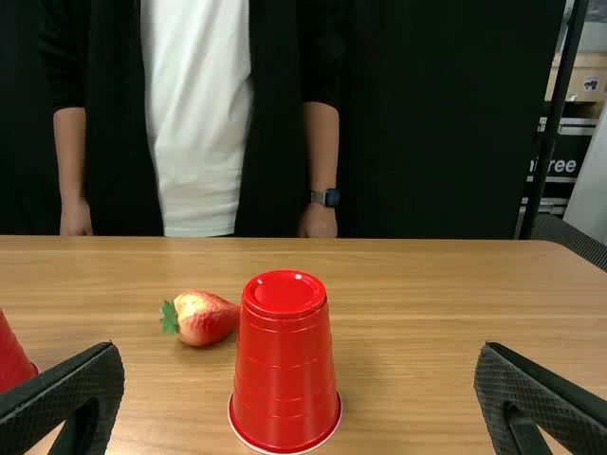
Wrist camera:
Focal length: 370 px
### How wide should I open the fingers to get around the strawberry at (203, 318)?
0.072m.

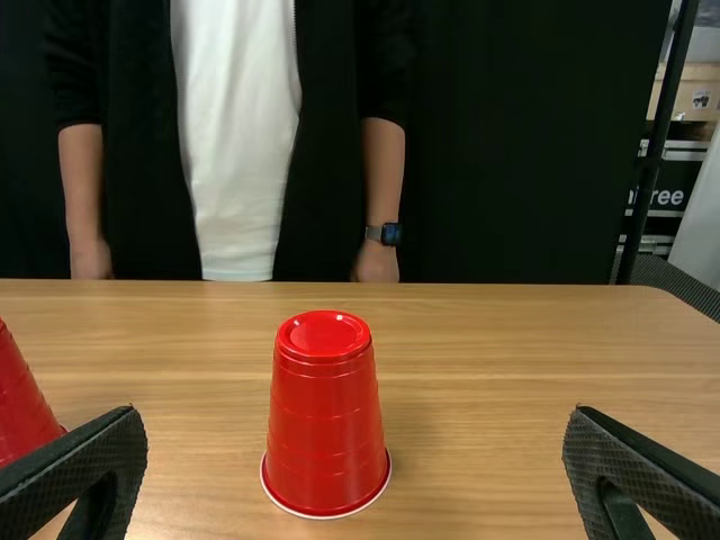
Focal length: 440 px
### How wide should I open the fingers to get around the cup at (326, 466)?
0.075m.

